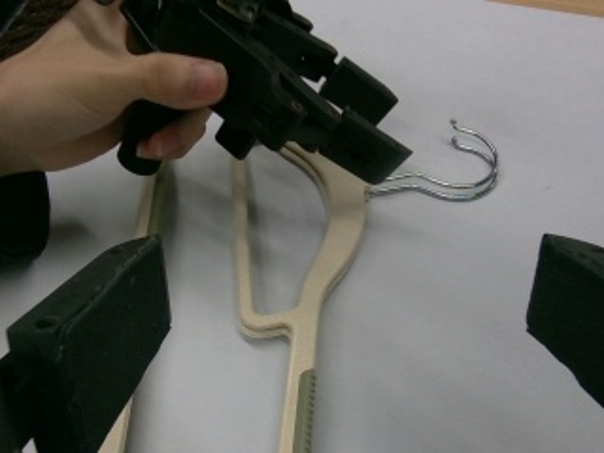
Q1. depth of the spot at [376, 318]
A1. The spot at [376, 318] has a depth from the camera of 18.0 cm.

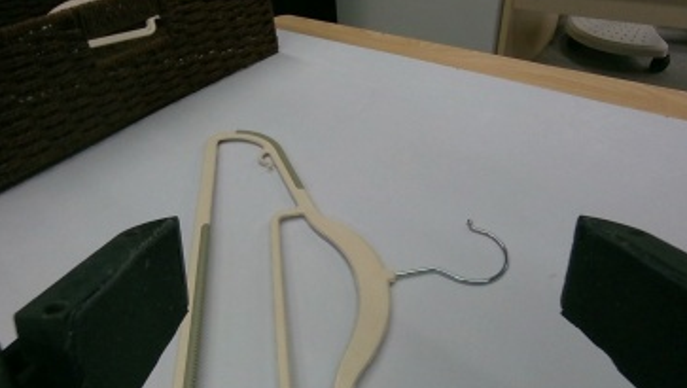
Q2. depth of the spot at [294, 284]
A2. The spot at [294, 284] has a depth from the camera of 26.4 cm.

